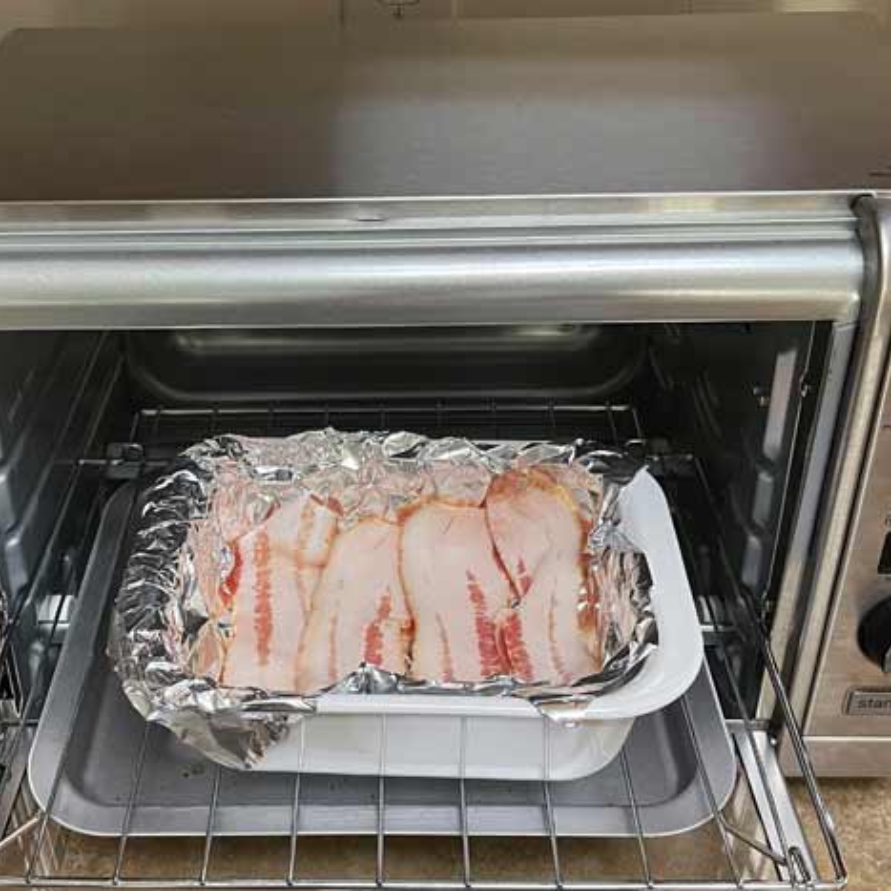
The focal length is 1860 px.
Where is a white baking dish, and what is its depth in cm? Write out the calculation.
Location: (512, 720)
Edge pixels: (256, 769), (695, 613)
Size in the image = √((695 - 256)² + (769 - 613)²) = 466 px
Physical size ≈ 17.7 cm
Distance from the camera = focal length × physical size / size in the image = 1860 × 17.7 / 466 = 70.6 cm
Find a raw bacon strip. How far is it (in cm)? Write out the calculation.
Location: (542, 579)
Edge pixels: (525, 472), (559, 682)
Size in the image = √((559 - 525)² + (682 - 472)²) = 213 px
Physical size ≈ 9.0 cm
Distance from the camera = focal length × physical size / size in the image = 1860 × 9.0 / 213 = 78.6 cm
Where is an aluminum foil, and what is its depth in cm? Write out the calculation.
Location: (353, 491)
Edge pixels: (117, 598), (621, 533)
Size in the image = √((621 - 117)² + (598 - 533)²) = 508 px
Physical size ≈ 21.0 cm
Distance from the camera = focal length × physical size / size in the image = 1860 × 21.0 / 508 = 76.9 cm
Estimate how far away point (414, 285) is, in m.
0.661
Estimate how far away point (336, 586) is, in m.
0.786
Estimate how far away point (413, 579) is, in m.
0.793
